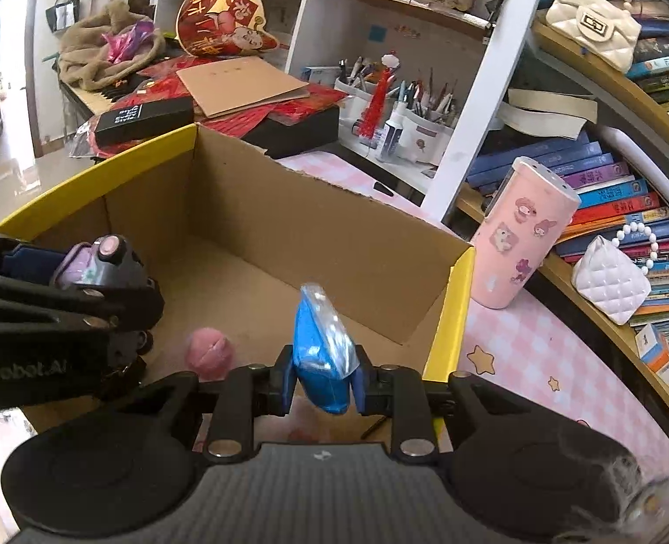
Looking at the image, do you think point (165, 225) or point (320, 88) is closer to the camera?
point (165, 225)

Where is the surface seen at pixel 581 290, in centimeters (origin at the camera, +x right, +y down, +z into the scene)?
(35.8, 2.5, 37.3)

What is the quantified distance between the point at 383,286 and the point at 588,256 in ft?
1.135

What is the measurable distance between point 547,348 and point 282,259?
33.6 cm

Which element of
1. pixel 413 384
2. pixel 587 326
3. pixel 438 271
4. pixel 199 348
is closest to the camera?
pixel 413 384

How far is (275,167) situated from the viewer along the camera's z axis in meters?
0.236

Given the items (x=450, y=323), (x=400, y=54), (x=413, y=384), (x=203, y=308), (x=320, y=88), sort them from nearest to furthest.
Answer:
(x=413, y=384) < (x=450, y=323) < (x=203, y=308) < (x=320, y=88) < (x=400, y=54)

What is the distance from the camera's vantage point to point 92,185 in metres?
0.168

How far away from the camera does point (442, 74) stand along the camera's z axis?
621 mm

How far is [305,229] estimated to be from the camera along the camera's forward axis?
0.840ft

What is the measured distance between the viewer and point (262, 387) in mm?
92

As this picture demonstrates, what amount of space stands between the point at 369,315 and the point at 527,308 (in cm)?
25.8

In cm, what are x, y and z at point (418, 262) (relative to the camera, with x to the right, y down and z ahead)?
(6.0, -0.7, 22.9)

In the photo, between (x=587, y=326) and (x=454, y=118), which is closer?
(x=587, y=326)

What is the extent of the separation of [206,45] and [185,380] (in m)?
0.796

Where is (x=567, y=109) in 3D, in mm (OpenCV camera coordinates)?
(327, -225, 327)

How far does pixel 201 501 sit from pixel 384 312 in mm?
236

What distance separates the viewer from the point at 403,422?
0.066 metres

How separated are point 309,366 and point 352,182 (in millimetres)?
415

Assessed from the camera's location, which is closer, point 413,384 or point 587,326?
point 413,384

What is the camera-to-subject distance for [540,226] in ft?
0.929

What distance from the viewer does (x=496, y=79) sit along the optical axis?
0.330 meters

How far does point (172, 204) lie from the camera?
0.849ft
